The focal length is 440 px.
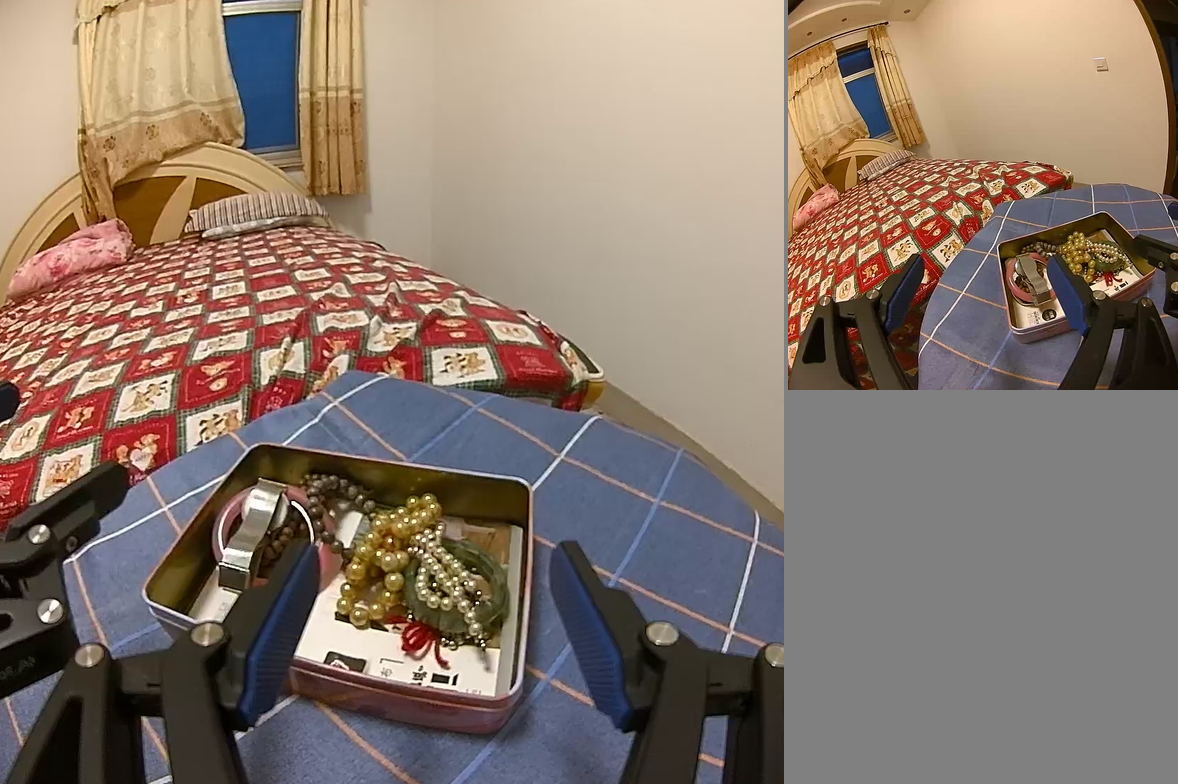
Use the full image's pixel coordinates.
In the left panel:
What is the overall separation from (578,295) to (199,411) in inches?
58.04

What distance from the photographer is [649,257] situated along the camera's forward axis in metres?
1.172

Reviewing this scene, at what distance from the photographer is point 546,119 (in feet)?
4.557

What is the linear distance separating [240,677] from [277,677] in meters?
0.012

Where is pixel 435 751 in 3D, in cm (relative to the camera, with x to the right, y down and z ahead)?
(1.7, 16.8, 15.1)

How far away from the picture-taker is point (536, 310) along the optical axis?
5.826 ft

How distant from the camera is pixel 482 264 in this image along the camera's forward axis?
2061 millimetres

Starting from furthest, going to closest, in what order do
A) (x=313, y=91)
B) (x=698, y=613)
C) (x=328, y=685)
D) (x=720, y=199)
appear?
(x=313, y=91)
(x=720, y=199)
(x=698, y=613)
(x=328, y=685)

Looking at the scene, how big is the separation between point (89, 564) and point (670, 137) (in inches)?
61.46

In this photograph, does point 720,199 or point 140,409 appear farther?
point 720,199

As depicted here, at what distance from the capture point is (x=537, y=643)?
20.1cm

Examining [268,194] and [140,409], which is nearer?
[140,409]

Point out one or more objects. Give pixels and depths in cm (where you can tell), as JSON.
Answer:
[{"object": "green bangle", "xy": [499, 592]}, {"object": "blue checked cloth", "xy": [640, 522], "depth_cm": 27.0}, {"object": "red patterned quilt", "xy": [196, 353], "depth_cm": 53.9}, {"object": "silver watch", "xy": [256, 522], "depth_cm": 23.9}, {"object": "open metal tin", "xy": [516, 501], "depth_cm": 26.4}]

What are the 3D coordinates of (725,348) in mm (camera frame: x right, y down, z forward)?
(959, -158, 981)

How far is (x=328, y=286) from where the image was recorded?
832 mm

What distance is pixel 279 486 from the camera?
26.4 centimetres

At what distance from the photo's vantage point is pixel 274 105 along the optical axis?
1852 millimetres

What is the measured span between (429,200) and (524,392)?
7.169 feet
